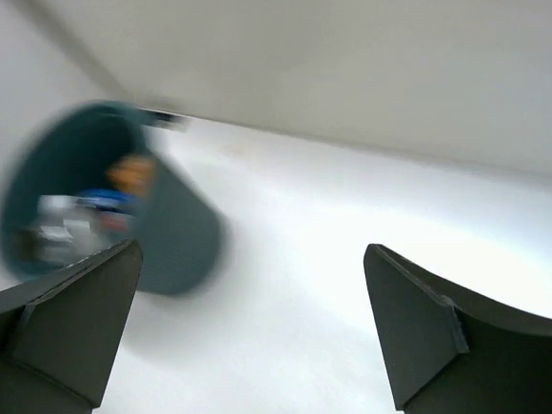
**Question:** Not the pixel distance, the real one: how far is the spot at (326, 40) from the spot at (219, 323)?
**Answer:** ~415 mm

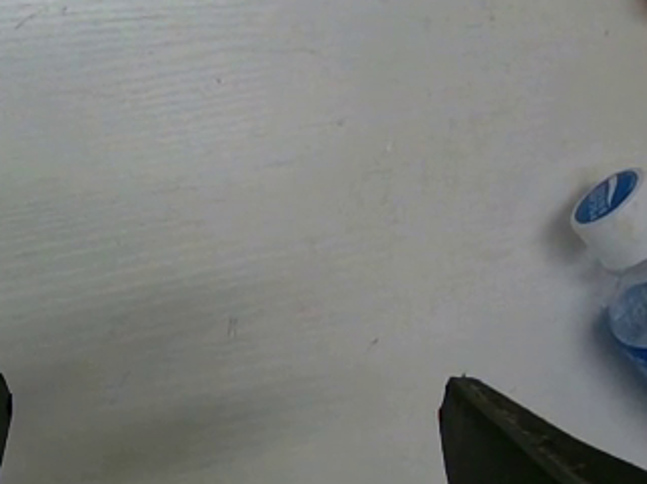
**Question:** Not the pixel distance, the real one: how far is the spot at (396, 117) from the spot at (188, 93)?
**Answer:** ~71 mm

